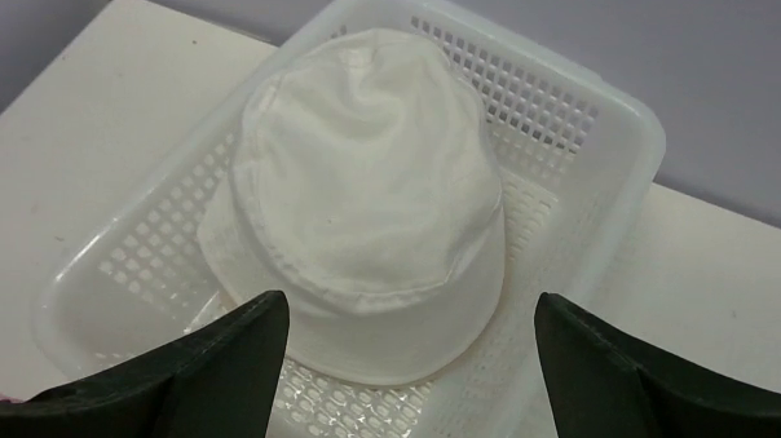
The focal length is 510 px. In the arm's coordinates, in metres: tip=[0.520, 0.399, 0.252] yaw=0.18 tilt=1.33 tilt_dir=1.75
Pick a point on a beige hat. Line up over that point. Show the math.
Beige hat: at (357, 204)
Spot straight below the gripper: (413, 401)
Error right in the picture ≈ -0.026 m
Error up in the picture ≈ 0.077 m
Picture right, in the arm's axes = (cos(yaw), sin(yaw)) = (cos(0.18), sin(0.18)) = (0.984, 0.179)
Picture up, in the arm's axes = (-sin(yaw), cos(yaw)) = (-0.179, 0.984)
Move = error right × picture right + error up × picture up = -0.026 × (0.984, 0.179) + 0.077 × (-0.179, 0.984) = (-0.039, 0.071) m
Goal = tip + move = (0.520, 0.399) + (-0.039, 0.071) = (0.481, 0.470) m
Length of the move = √((-0.039)² + 0.071²) = 0.081 m
Lined up already (within 0.02 m)? 0.081 ≥ 0.02, so no
